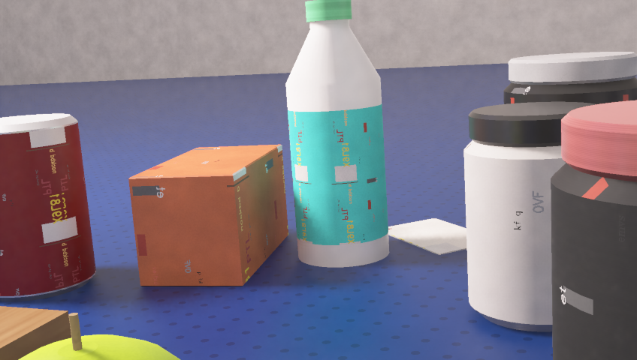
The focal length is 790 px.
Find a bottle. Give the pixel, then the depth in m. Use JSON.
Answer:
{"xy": [336, 144], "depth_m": 0.500}

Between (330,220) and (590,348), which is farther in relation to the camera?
(330,220)

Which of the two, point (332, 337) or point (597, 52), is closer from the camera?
point (332, 337)

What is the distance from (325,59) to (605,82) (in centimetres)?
16.9

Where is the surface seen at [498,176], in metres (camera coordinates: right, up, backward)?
(0.086, 0.002, -0.376)

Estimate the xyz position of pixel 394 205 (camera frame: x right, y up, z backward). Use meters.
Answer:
(0.067, -0.022, -0.686)

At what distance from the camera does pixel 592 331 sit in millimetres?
217

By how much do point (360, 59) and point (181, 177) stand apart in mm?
136

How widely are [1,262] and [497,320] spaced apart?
11.69 inches

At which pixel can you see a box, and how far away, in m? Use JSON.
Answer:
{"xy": [209, 215], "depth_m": 0.483}

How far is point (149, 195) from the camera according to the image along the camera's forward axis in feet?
1.602

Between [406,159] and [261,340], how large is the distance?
0.547m

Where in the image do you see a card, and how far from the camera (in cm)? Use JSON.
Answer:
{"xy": [432, 235], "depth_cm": 57.4}

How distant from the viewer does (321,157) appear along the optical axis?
1.652 feet

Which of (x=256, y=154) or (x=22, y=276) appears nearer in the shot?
(x=22, y=276)

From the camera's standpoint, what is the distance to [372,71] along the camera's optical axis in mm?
509

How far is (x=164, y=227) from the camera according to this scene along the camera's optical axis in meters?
0.490

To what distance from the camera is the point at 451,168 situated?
0.844 meters

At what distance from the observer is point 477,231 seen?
39.4cm

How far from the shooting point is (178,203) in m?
0.485
